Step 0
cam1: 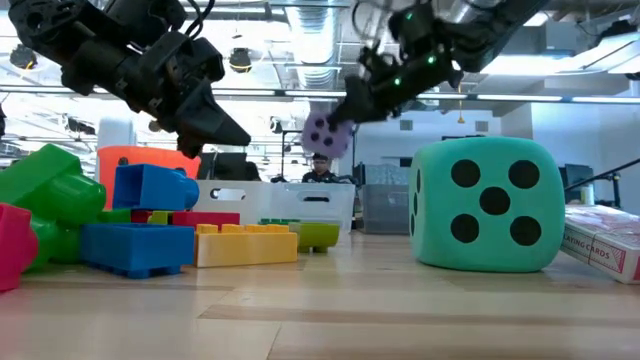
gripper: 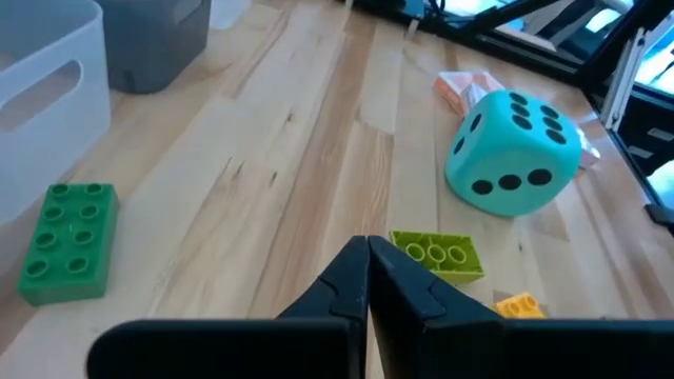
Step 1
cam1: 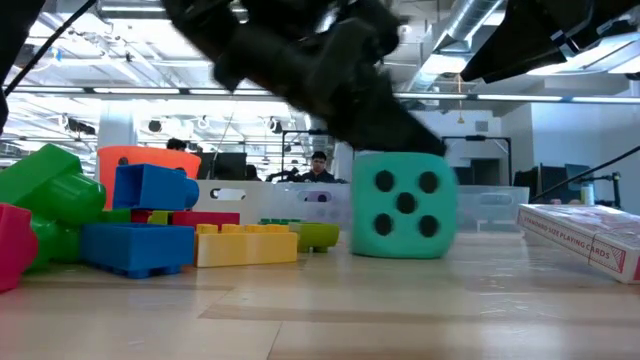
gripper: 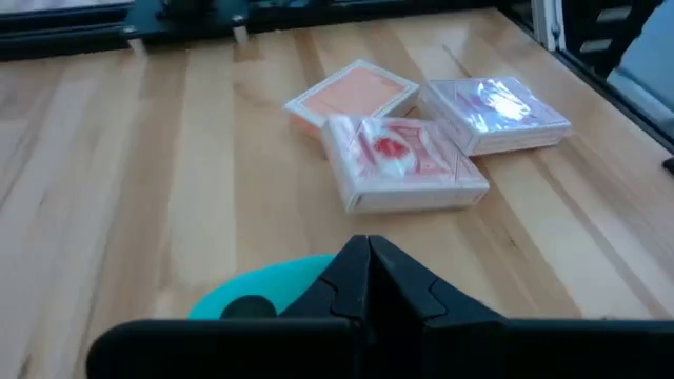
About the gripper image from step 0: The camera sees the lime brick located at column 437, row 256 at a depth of 23.7 centimetres.
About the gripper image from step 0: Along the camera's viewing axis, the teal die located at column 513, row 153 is 25.7 centimetres out.
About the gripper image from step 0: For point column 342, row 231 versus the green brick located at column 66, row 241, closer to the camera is the green brick located at column 66, row 241.
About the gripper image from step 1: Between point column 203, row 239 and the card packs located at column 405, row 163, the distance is 12.1 centimetres.
